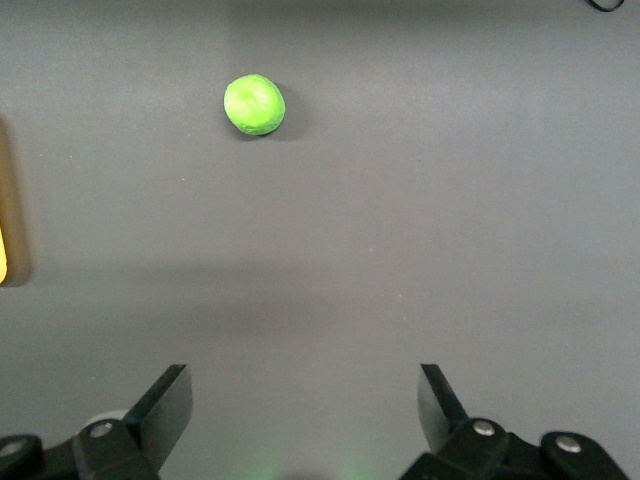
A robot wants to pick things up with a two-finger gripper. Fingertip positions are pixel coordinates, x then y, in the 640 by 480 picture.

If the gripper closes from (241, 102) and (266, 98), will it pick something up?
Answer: No

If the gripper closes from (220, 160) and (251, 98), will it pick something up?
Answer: No

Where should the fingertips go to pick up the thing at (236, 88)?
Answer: [[239, 136], [273, 73]]

